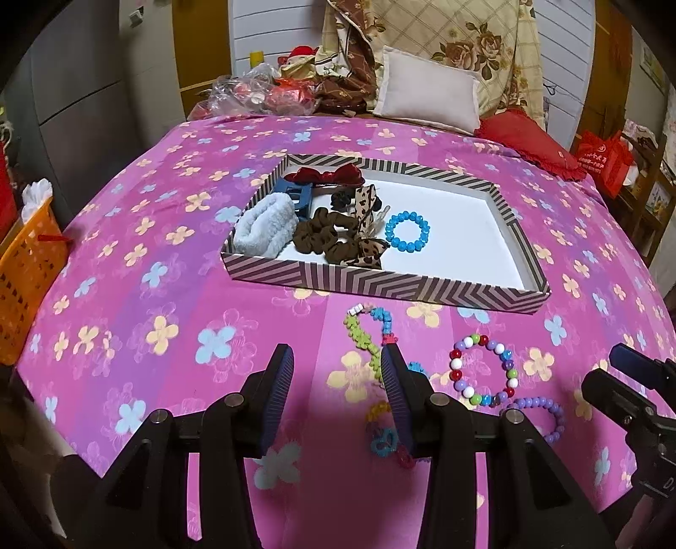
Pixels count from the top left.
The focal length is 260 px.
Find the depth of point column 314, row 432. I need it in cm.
Approx. 16.1 cm

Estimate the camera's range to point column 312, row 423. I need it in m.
Approx. 0.166 m

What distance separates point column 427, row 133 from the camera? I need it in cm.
Approx. 56.3 cm

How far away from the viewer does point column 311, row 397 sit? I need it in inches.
Approx. 7.0 in

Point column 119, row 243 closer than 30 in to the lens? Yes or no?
Yes

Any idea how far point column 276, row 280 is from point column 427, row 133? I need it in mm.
Approx. 581 mm

